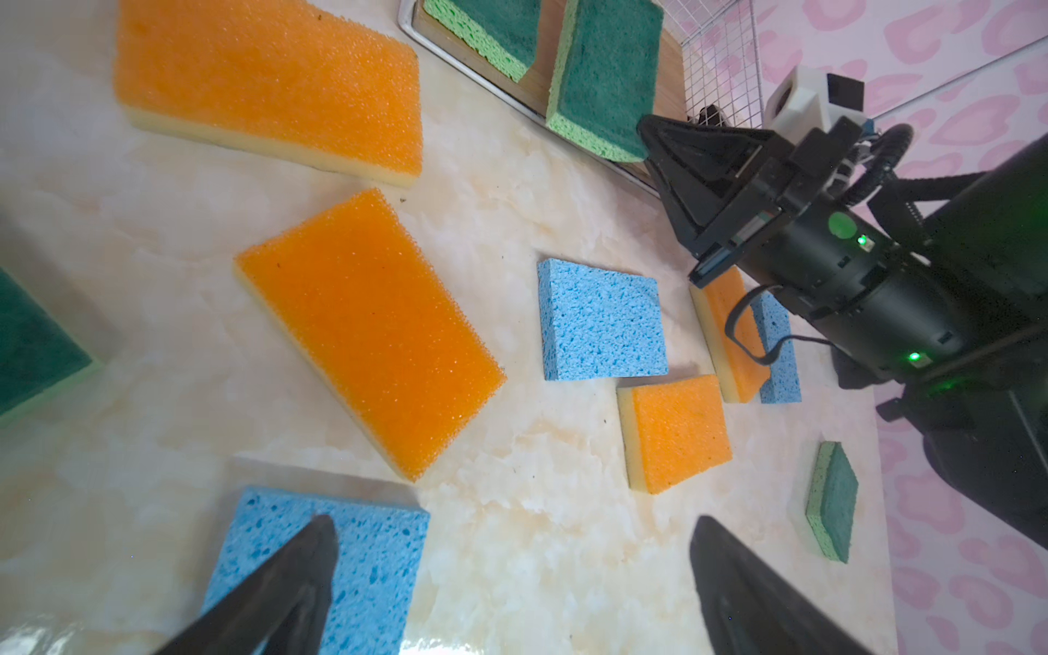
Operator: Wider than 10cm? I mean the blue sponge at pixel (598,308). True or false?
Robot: False
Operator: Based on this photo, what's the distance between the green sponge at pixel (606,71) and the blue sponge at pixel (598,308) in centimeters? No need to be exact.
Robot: 14cm
